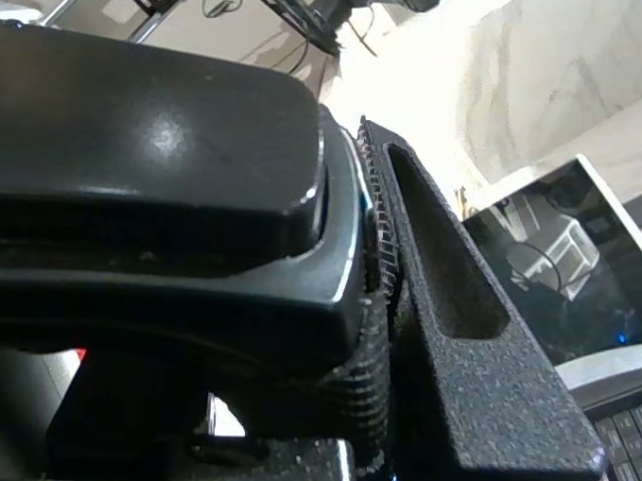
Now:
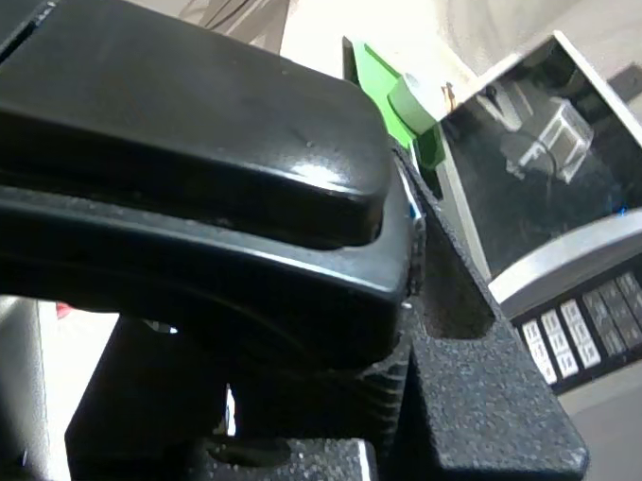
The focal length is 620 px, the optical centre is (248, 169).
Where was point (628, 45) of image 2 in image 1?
out of view
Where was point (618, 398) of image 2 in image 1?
out of view
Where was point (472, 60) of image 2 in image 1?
[486, 167]
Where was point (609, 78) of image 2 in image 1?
[624, 204]
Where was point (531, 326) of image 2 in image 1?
hidden
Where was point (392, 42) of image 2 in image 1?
[413, 139]
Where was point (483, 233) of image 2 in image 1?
hidden
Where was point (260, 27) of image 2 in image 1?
hidden
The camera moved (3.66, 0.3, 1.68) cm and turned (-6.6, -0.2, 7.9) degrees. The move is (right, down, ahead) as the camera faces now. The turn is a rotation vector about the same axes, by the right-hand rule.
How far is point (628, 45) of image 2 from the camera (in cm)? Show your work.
Match in image 1: out of view, so can't triangulate
Depth by eye ≈ 125.1 cm
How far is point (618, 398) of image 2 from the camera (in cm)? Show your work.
Match in image 1: out of view, so can't triangulate
Depth by eye ≈ 50.0 cm
